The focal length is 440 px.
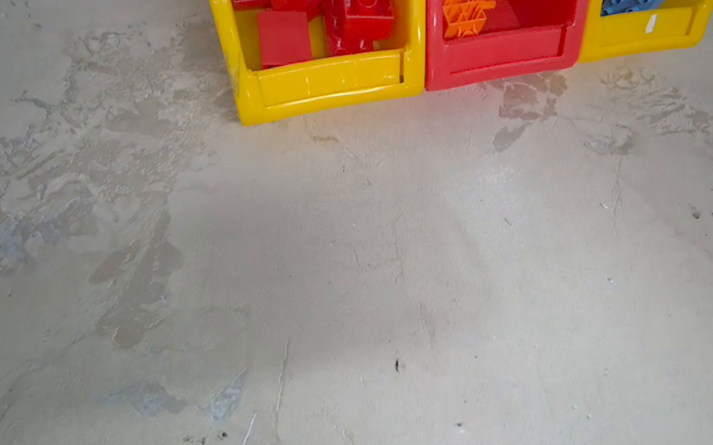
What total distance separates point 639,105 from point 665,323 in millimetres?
165

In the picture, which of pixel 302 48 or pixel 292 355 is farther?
pixel 302 48

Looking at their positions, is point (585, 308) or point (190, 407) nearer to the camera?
point (190, 407)

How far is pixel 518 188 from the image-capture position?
30.4 cm

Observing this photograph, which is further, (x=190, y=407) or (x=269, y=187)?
(x=269, y=187)

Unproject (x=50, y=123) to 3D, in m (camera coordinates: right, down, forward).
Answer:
(-0.184, -0.056, 0.284)

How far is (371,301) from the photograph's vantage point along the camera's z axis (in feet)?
0.88

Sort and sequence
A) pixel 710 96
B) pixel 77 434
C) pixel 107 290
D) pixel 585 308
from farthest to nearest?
pixel 710 96
pixel 585 308
pixel 107 290
pixel 77 434

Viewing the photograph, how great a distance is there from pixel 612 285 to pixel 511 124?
12.9 centimetres

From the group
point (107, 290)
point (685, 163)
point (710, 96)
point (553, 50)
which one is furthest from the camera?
point (710, 96)

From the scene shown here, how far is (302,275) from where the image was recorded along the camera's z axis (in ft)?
0.89

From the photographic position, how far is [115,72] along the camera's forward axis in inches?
11.82

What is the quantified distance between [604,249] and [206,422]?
27.2 cm

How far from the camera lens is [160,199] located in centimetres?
27.6

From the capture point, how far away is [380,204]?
290 mm

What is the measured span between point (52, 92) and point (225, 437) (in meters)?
0.22

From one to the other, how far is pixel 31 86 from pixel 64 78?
0.02 m

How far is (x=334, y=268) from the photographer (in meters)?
0.27

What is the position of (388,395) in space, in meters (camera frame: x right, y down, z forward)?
(0.019, 0.093, 0.252)

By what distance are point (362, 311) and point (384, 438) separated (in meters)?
0.07

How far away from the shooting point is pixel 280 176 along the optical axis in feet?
0.95

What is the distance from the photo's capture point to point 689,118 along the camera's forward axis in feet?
1.12

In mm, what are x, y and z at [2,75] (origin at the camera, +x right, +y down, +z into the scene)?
(-216, -84, 291)
